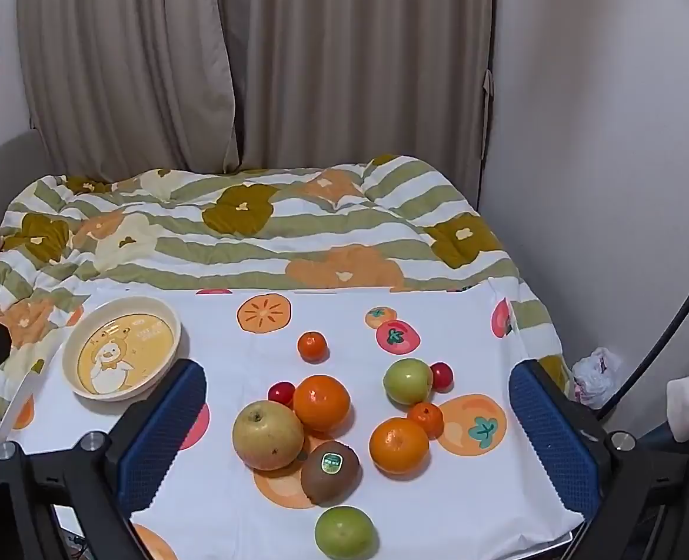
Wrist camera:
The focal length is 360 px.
Operator: Which is closer to the camera if you compare pixel <455, 500> and pixel <127, 206>?
Robot: pixel <455, 500>
Operator: How far back from the lens is pixel <337, 177>?
Robot: 129.1 cm
Operator: distance from camera to pixel <357, 481>?
Robot: 32.3 cm
Operator: Need the farther of pixel <535, 156> and pixel <389, 483> from the camera.
Robot: pixel <535, 156>
Operator: I'd like to know the distance between pixel <389, 483> and pixel <127, 206>.
Robot: 128.1 cm
Operator: How much distance lies between pixel <455, 500> and pixel <357, 481>, point to point?
Robot: 10.0 cm
